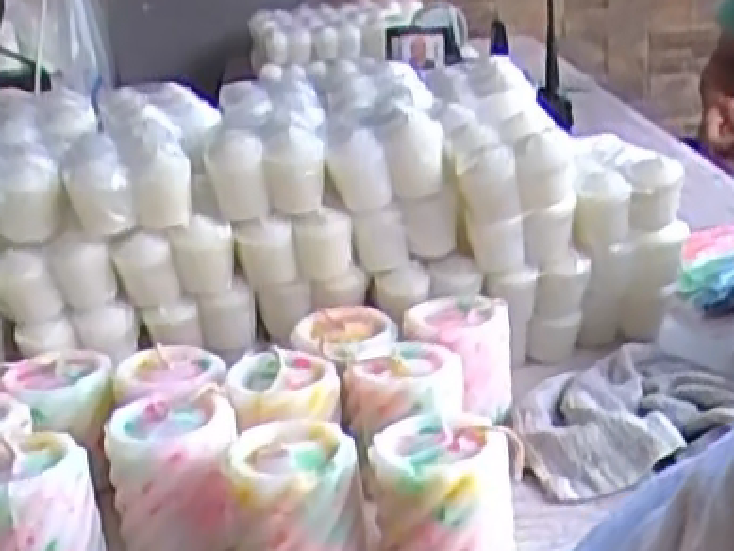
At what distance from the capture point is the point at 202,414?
595mm

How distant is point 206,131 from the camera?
0.822m

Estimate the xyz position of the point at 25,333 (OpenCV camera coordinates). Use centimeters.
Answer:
(-21.4, 3.6, 69.6)

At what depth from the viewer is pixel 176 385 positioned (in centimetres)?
63.3

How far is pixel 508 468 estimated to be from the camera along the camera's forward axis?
1.782ft

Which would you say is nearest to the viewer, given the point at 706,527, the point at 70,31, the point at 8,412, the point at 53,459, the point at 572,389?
the point at 706,527

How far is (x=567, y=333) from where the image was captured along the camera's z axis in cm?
80.5

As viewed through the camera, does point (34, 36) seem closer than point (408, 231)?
No

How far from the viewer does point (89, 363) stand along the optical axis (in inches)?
26.53

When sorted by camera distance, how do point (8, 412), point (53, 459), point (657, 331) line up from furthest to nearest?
point (657, 331), point (8, 412), point (53, 459)

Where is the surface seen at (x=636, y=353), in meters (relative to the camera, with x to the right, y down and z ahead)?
(0.185, 0.054, 0.755)

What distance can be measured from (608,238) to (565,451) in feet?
0.627

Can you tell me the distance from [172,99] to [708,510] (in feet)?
2.130

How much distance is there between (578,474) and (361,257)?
20.8cm

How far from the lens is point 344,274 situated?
745 mm

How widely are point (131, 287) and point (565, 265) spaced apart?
298mm

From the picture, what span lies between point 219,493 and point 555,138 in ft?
1.058

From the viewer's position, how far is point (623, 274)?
79.2 cm

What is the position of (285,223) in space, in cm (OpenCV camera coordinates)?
(-5.3, -3.4, 72.0)

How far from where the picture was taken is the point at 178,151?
0.729m

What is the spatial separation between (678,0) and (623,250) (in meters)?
1.731

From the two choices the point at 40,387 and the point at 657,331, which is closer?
the point at 40,387

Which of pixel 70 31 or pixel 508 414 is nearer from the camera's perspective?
pixel 508 414
